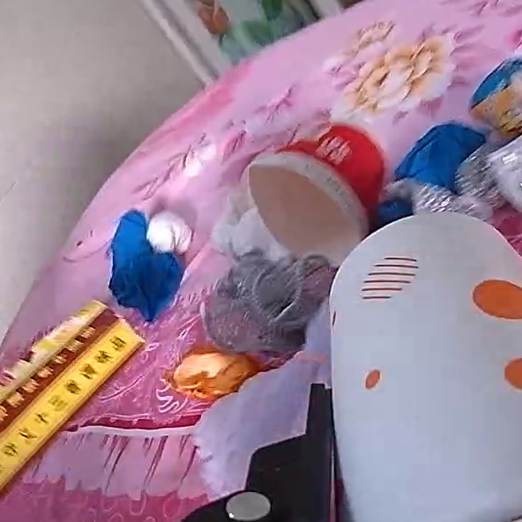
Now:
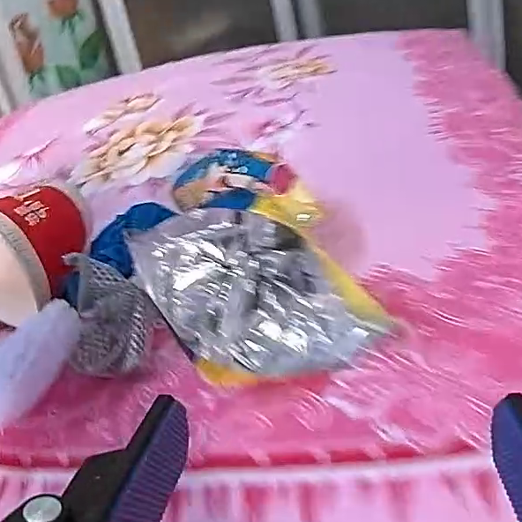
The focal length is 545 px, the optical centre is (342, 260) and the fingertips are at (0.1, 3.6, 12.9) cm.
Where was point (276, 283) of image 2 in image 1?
out of view
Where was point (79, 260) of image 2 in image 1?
[408, 187]
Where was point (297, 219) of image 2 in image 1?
out of view
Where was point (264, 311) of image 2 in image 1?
out of view
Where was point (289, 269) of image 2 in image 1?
out of view
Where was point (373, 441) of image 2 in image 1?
out of view
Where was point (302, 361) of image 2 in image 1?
out of view
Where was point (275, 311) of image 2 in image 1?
out of view
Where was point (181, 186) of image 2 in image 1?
[481, 101]
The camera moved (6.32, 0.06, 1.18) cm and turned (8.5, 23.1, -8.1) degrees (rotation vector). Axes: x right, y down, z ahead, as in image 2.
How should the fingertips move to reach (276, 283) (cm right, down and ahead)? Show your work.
Match in image 1: out of view, so can't triangulate
Estimated depth ≈ 25.0 cm
Right of the camera = (x - centre x) × depth / focal length = (276 - 342) × 25.0 / 545 = -3.0 cm
Down from the camera = (y - centre y) × depth / focal length = (283 - 260) × 25.0 / 545 = 1.1 cm
From the fingertips = (right, down, depth) - fingertips = (-3.0, 1.1, 25.0) - (0.1, 3.6, 12.9) = (-3.1, -2.5, 12.1) cm
Between the fingers? no
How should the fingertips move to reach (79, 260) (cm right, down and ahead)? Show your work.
Match in image 1: (408, 187)
Lens distortion: too large to triangulate
Estimated depth ≈ 26.8 cm
Right of the camera ≈ -14.1 cm
Down from the camera ≈ 0.0 cm
From the fingertips = (right, down, depth) - fingertips = (-14.1, 0.0, 26.8) - (0.1, 3.6, 12.9) = (-14.2, -3.6, 13.9) cm
Between the fingers? no
